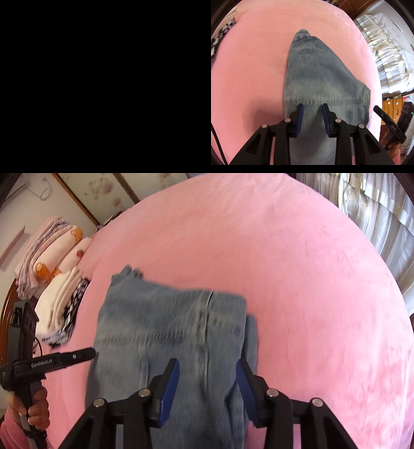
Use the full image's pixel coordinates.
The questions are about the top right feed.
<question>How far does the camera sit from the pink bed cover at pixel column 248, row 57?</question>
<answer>128 mm.</answer>
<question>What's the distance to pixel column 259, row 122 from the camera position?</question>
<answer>111 mm.</answer>
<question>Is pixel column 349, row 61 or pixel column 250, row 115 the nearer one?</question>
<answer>Pixel column 250, row 115.</answer>
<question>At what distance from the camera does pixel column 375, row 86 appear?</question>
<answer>323 mm.</answer>
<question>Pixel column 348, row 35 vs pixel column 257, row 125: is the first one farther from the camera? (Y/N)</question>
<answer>Y.</answer>
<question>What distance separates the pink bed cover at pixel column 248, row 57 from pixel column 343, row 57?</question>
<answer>293 mm.</answer>
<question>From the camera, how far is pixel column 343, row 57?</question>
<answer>258 mm.</answer>
